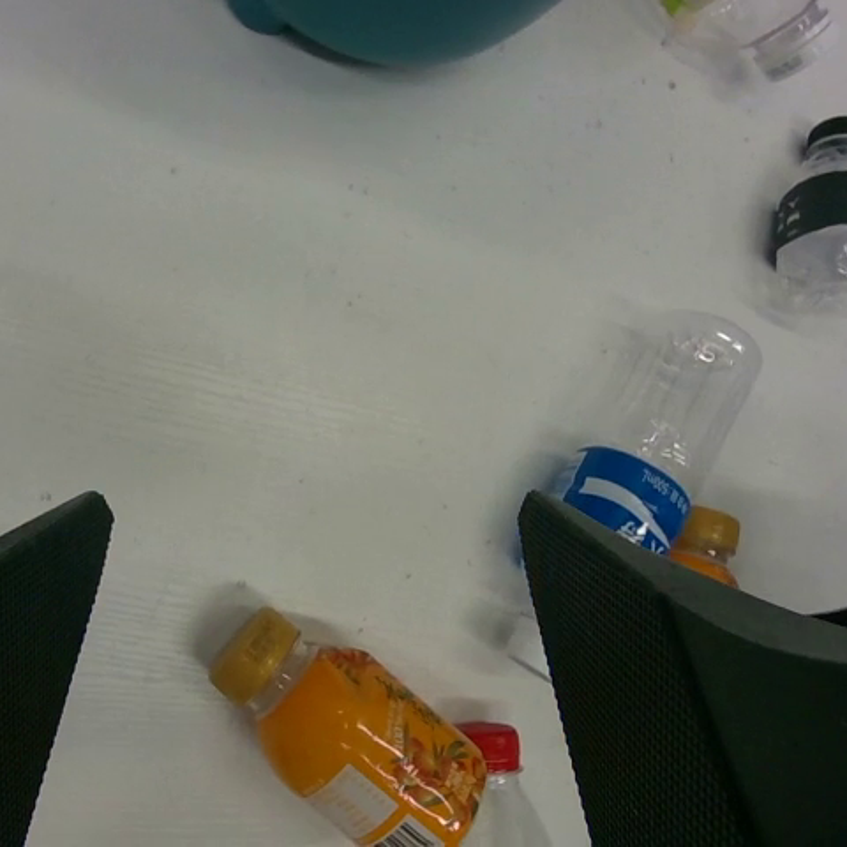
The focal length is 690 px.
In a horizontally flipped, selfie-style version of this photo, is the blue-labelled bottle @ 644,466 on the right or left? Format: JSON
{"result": "left"}

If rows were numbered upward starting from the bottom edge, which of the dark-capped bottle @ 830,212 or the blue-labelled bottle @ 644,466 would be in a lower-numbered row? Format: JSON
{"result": "the blue-labelled bottle"}

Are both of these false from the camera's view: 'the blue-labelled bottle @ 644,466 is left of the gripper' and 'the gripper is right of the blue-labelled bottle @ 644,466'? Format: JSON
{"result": "yes"}

